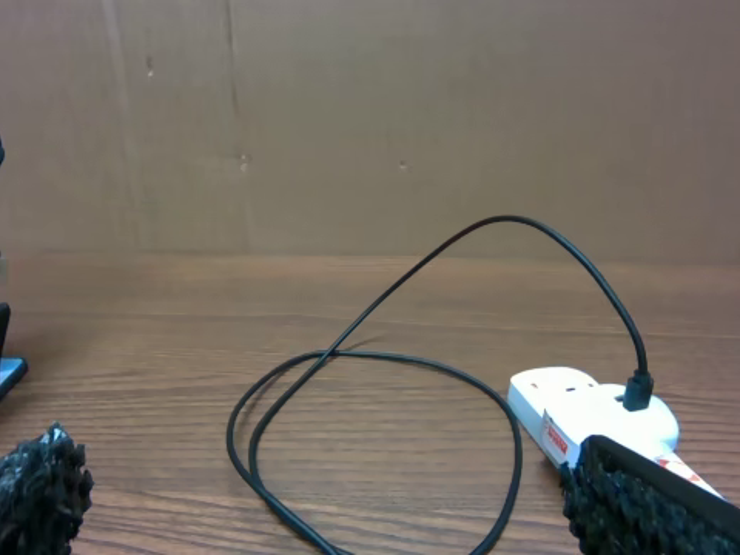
Q1. distance from camera to the point at (682, 498)? Answer in a sentence.
A1. It's 7.1 centimetres away.

Q2. Tell me how far into the scene the socket located at (586, 417) sits, measured from the camera. Tell me briefly.
A2. Estimated at 29.8 centimetres.

Q3. Tell me how far it is between the socket located at (586, 417) and the point at (682, 498). Answer in a sentence.
A3. That's roughly 24.6 centimetres.

Q4. what depth is the point at (250, 198) at
Answer in a sentence.
A4. That's 61.3 centimetres.

Q5. What's the 3D distance the point at (230, 393) to the point at (179, 477)? Tell me briefly.
A5. Looks like 8.4 centimetres.

